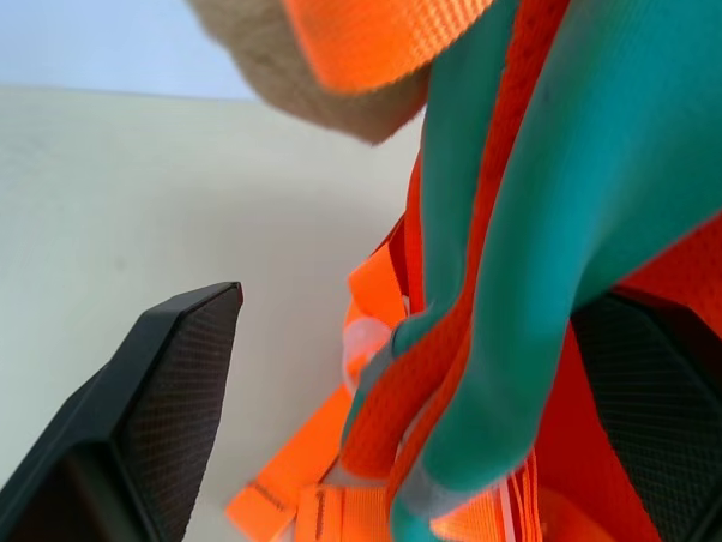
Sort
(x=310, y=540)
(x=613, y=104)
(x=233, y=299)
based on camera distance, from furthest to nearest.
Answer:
(x=310, y=540) → (x=233, y=299) → (x=613, y=104)

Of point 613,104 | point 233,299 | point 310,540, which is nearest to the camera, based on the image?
point 613,104

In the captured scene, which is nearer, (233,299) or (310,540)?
(233,299)

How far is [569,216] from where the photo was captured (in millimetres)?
69

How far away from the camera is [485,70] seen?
78mm

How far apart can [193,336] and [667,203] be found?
0.078 m

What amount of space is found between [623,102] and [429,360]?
0.202ft

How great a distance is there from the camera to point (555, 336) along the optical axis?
7.7cm

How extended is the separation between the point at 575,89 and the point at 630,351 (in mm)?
43

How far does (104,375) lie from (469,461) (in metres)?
0.061

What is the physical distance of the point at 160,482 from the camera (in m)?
0.065

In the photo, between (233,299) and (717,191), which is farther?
(233,299)

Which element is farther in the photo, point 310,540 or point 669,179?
point 310,540

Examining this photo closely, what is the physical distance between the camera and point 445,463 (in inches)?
3.40

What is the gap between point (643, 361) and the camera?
0.242 ft

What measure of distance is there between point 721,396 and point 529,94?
0.049m

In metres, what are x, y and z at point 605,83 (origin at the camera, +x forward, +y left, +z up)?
(0.061, -0.032, 0.025)

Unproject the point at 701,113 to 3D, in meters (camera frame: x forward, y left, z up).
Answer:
(0.064, -0.047, 0.022)

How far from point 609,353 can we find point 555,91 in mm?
45

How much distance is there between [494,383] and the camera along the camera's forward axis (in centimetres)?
7.9

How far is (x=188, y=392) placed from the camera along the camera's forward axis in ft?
0.239

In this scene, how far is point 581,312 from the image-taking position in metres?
0.087

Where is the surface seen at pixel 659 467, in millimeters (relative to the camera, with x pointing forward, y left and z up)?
(73, -47, -31)
